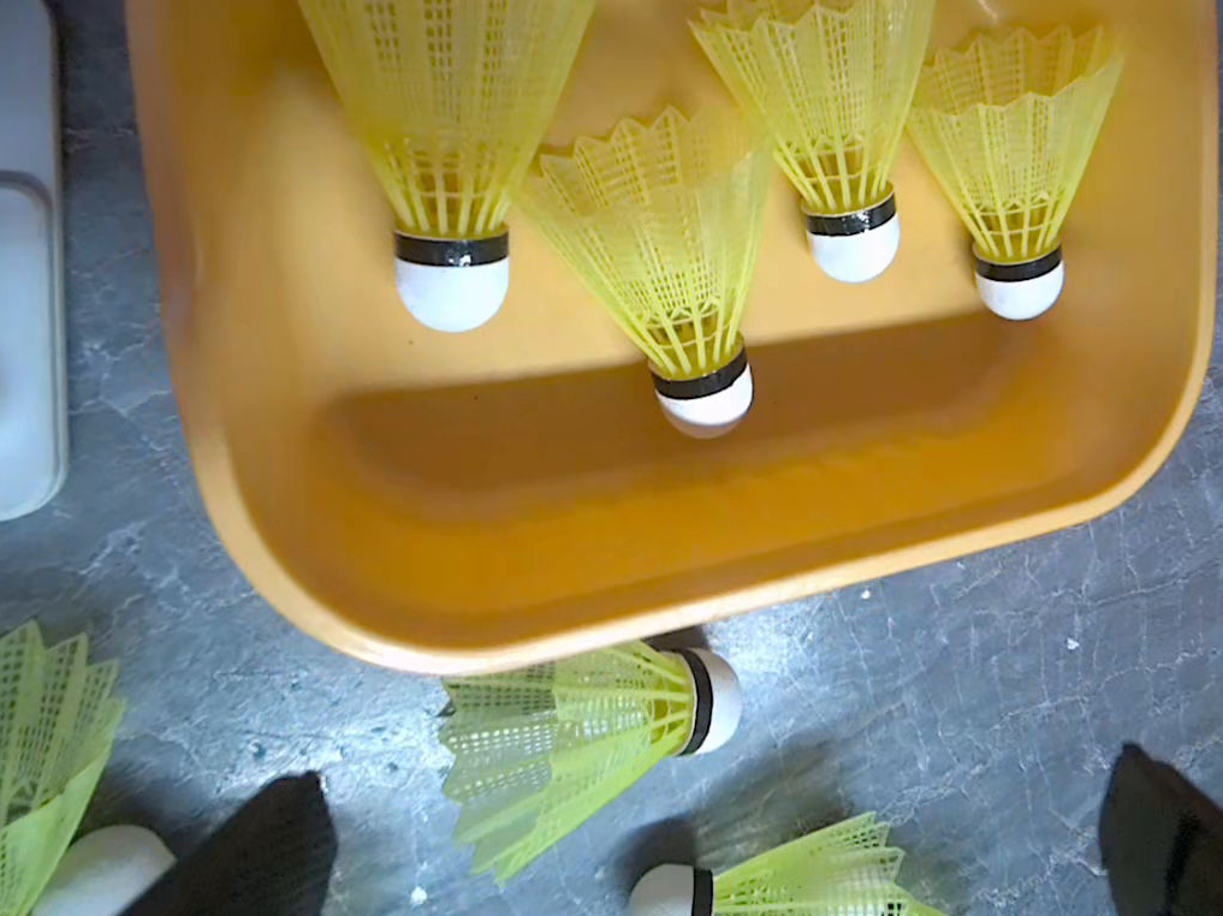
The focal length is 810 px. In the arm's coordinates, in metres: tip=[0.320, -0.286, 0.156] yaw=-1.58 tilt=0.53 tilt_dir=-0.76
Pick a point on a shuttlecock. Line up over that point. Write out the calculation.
Shuttlecock: pixel (565, 763)
Where the gripper would land: (539, 508)
Error right in the picture ~ -0.003 m
Error up in the picture ~ -0.044 m
Picture right, in the arm's axes = (cos(yaw), sin(yaw)) = (cos(-1.58), sin(-1.58)) = (-0.009, -1.000)
Picture up, in the arm's axes = (-sin(yaw), cos(yaw)) = (1.000, -0.009)
Move = error right * picture right + error up * picture up = -0.003 * (-0.009, -1.000) + (-0.044) * (1.000, -0.009) = (-0.044, 0.003) m
Target = tip + move = (0.320, -0.286) + (-0.044, 0.003) = (0.276, -0.283) m
Length of the move = sqrt((-0.044)**2 + 0.003**2) = 0.044 m
Lined up to begin with (within 0.02 m)? 0.044 >= 0.02, so no
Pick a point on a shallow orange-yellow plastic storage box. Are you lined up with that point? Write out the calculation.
Shallow orange-yellow plastic storage box: pixel (461, 503)
Where the gripper would land: (539, 508)
Error right in the picture ~ -0.020 m
Error up in the picture ~ 0.002 m
Picture right, in the arm's axes = (cos(yaw), sin(yaw)) = (cos(-1.58), sin(-1.58)) = (-0.009, -1.000)
Picture up, in the arm's axes = (-sin(yaw), cos(yaw)) = (1.000, -0.009)
Move = error right * picture right + error up * picture up = -0.020 * (-0.009, -1.000) + 0.002 * (1.000, -0.009) = (0.002, 0.020) m
Target = tip + move = (0.320, -0.286) + (0.002, 0.020) = (0.322, -0.266) m
Length of the move = sqrt(0.002**2 + 0.020**2) = 0.02010 m
Lined up (within 0.02 m)? 0.02010 >= 0.02, so no
